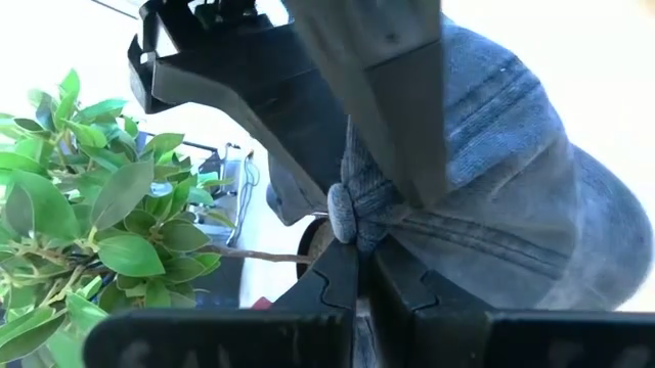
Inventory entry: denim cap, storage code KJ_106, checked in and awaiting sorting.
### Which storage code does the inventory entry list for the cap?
The storage code listed for the cap is KJ_106.

### How much farther from the camera is the spot at pixel <594, 70> than the spot at pixel <401, 36> in mm? Just the number.
246

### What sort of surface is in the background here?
A bright, pale surface

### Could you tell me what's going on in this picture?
A dark gripper is pinching a faded blue denim cap by the cloth near its top button, with a leafy green plant off to one side.

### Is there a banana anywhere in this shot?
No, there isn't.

### Give an estimate of the distance between the spot at pixel <346, 94> and the grey top button located at <341, 213>. Measure in mm. Just the number.
34

### I need to know which is nearer the camera, the grey top button located at <341, 213> or the spot at pixel <48, 123>.
grey top button located at <341, 213>

